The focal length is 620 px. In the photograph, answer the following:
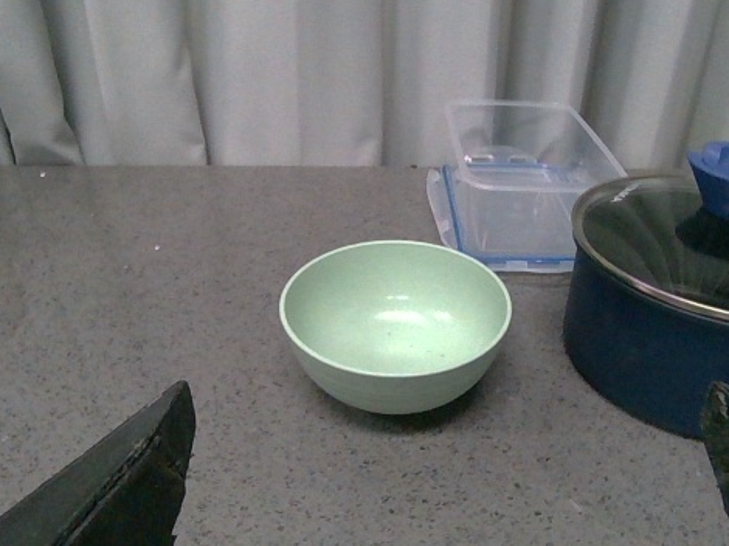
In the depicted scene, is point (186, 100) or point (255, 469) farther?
point (186, 100)

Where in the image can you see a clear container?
(531, 165)

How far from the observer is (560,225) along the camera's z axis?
486mm

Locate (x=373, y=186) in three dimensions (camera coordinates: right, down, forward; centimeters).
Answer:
(0.9, -9.2, 65.7)

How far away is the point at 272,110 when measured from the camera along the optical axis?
2.191ft

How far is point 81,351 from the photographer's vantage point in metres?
0.430

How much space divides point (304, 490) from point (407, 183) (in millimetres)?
403

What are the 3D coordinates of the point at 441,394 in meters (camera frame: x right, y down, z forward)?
(0.042, 0.066, 0.335)

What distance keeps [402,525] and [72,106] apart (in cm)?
59.8

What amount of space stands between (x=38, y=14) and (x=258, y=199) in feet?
0.937

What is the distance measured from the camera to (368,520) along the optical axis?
30.9 cm

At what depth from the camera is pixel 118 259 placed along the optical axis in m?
0.534

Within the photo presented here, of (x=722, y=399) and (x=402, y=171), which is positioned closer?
(x=722, y=399)

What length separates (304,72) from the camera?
2.087ft

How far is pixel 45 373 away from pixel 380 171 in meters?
0.403

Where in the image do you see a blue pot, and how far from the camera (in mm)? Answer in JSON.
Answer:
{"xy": [664, 343], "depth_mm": 327}

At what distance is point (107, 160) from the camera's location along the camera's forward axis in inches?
28.27

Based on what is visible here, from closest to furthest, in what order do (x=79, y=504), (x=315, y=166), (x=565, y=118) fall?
1. (x=79, y=504)
2. (x=565, y=118)
3. (x=315, y=166)

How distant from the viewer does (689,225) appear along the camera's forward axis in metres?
0.370
